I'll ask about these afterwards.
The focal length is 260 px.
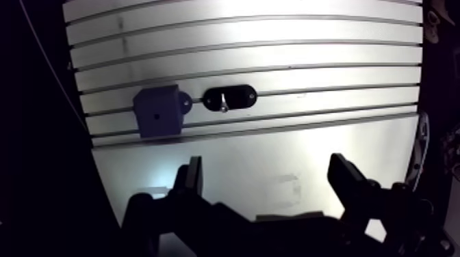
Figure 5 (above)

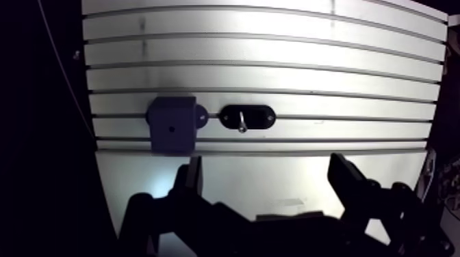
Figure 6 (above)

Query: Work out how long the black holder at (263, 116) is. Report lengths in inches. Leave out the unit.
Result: 4.3
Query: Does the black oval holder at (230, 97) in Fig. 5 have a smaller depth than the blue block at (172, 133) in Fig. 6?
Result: No
